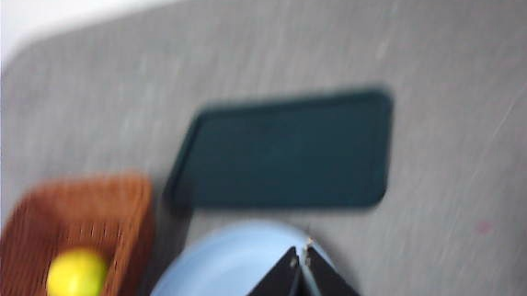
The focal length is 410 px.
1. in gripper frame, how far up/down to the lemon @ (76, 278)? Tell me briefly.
The gripper should go 6.9in down.
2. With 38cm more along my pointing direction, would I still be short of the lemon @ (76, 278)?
nope
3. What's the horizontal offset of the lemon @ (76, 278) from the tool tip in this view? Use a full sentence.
Centering the tool tip on the lemon @ (76, 278) calls for a sideways translation of 8.9in to the left.
